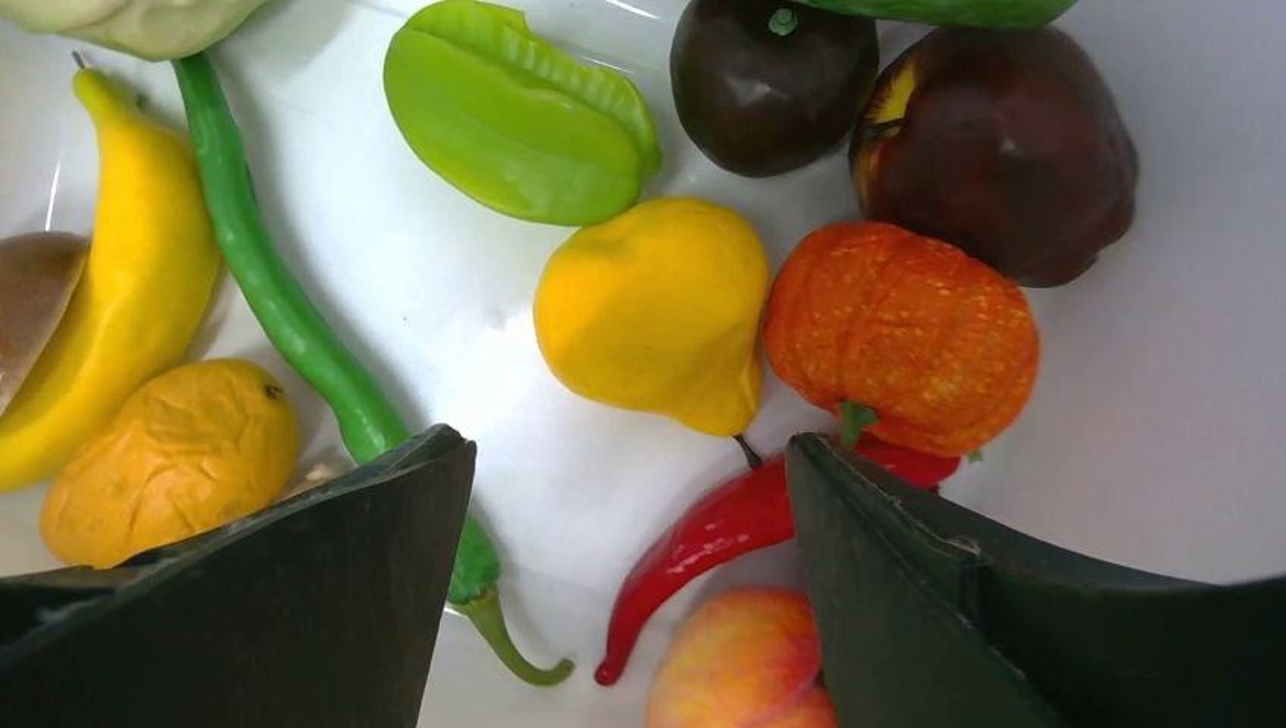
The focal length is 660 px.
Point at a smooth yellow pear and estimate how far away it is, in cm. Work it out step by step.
Location: (652, 311)
Opposite edges: (543, 269), (760, 333)
Size in the image = sqrt((760 - 543)^2 + (333 - 269)^2) = 226 px
True size: about 6.8 cm
Distance from the camera = focal length * true size / size in the image = 660 * 6.8 / 226 = 19.9 cm
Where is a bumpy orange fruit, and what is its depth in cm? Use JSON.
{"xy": [901, 335], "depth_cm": 17.7}
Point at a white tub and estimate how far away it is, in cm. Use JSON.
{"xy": [457, 311], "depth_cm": 24.7}
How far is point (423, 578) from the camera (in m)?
0.12
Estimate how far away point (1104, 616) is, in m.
0.05
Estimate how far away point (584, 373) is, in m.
0.19
